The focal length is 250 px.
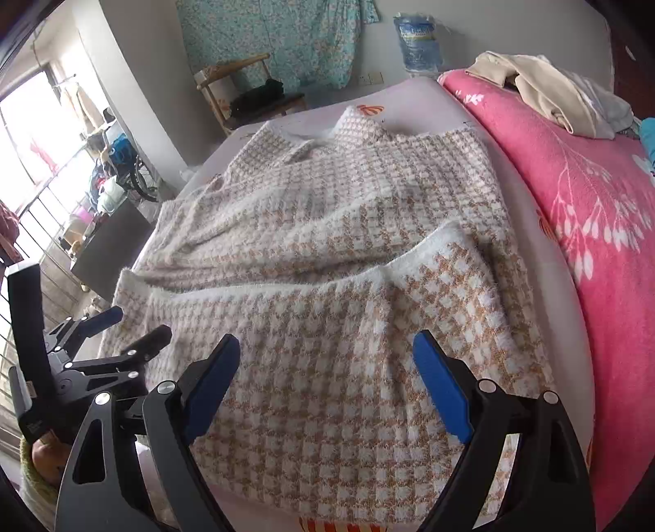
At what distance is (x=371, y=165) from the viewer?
0.23 m

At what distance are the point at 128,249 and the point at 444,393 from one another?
1563mm

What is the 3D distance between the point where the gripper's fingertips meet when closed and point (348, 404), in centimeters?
4.6

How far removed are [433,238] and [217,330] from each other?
166mm

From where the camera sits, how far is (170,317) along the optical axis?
207 millimetres

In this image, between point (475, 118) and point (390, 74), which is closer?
point (475, 118)

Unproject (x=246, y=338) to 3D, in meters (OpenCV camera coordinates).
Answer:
(-0.055, 0.047, 0.168)

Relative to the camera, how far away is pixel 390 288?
0.16 metres

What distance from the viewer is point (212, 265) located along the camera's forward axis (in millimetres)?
217

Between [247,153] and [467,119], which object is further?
[247,153]

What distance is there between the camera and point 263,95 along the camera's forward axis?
40.61 inches

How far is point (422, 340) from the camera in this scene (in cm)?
9.8

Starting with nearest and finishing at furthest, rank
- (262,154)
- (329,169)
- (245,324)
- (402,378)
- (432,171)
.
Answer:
(402,378) → (245,324) → (432,171) → (329,169) → (262,154)

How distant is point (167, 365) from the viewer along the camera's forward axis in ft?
0.58

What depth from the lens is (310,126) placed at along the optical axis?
0.46 m

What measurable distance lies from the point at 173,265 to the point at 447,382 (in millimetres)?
277

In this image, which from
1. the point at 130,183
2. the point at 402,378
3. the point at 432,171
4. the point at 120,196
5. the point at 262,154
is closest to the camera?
the point at 402,378

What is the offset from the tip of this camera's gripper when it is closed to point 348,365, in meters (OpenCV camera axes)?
(0.014, 0.022, 0.020)

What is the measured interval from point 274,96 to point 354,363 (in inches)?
53.42

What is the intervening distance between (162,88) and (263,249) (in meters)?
1.72

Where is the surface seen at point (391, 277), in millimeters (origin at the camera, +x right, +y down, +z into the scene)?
(44, 4, 161)

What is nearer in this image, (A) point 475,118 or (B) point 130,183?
(A) point 475,118

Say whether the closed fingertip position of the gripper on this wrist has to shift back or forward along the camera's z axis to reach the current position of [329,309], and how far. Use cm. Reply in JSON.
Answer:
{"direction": "forward", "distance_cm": 3.6}

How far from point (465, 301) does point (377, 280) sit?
5.8cm

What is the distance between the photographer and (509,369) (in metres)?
0.10

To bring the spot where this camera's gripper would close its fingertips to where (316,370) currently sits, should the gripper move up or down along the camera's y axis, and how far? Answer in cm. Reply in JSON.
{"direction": "down", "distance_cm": 2.6}

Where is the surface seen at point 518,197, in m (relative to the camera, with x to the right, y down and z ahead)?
(0.187, -0.071, 0.181)
